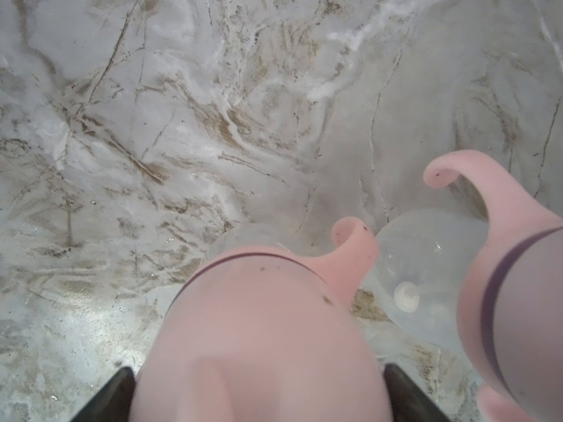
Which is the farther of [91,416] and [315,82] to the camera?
[315,82]

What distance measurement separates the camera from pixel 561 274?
0.336 ft

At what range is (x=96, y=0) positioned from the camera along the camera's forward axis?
232 millimetres

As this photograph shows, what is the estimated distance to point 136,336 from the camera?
23.6 cm

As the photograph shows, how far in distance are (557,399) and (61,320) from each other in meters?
0.28

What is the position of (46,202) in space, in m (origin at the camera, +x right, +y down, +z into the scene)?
(-0.180, -0.006, 0.230)

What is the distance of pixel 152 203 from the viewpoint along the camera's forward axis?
0.24 metres

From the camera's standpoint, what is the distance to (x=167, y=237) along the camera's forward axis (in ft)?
0.78

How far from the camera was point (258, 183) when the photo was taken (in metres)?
0.24

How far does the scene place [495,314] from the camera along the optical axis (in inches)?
4.57

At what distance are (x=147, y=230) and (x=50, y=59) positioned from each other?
5.65 inches

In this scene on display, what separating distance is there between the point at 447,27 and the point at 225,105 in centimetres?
18.0

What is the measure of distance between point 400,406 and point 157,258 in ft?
0.65

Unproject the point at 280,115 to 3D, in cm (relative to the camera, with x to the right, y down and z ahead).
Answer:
(-0.2, -6.8, 24.1)

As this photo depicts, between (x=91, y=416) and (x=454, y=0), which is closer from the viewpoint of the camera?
(x=91, y=416)

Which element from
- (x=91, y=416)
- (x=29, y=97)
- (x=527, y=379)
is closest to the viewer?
(x=91, y=416)

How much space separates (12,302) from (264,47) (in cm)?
26.4

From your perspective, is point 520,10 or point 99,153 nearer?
point 99,153

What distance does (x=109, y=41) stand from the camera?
0.23 meters

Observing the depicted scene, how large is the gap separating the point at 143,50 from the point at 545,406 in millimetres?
284

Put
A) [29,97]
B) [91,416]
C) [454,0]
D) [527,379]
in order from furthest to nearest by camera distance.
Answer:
[454,0]
[29,97]
[527,379]
[91,416]

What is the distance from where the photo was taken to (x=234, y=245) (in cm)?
24.1

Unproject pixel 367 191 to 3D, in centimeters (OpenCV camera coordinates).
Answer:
(6.4, -1.4, 24.6)
